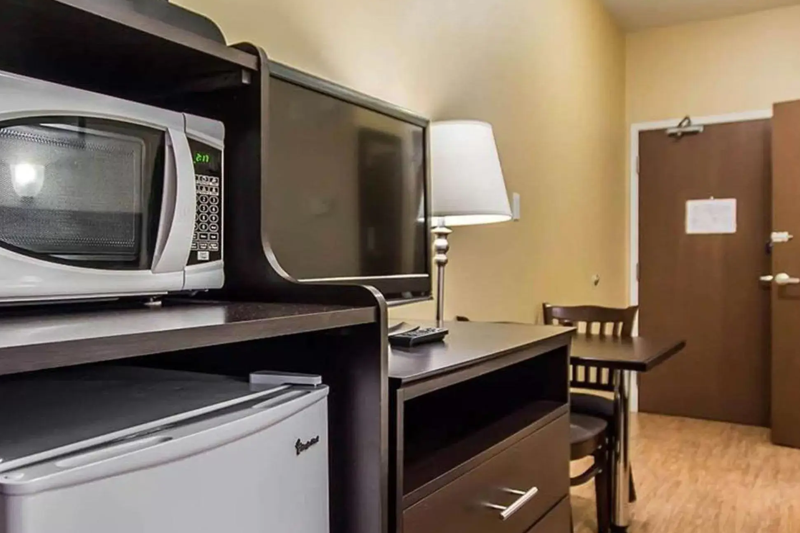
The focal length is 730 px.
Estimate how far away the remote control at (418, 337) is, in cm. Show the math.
Edge pixels: (388, 340), (448, 331)
Physical span parallel to the image plane ≈ 12.9 cm
Span in pixels = sqrt((448 - 388)^2 + (340 - 331)^2) = 61 px
Depth = focal length * physical span / span in pixels = 730 * 12.9 / 61 = 154.4 cm
